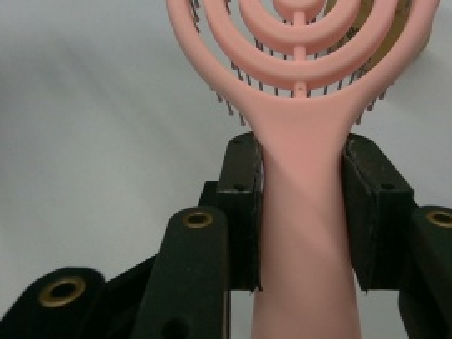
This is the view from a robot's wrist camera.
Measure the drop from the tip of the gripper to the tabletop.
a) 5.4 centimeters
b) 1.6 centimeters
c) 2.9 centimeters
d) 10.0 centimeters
d) 10.0 centimeters
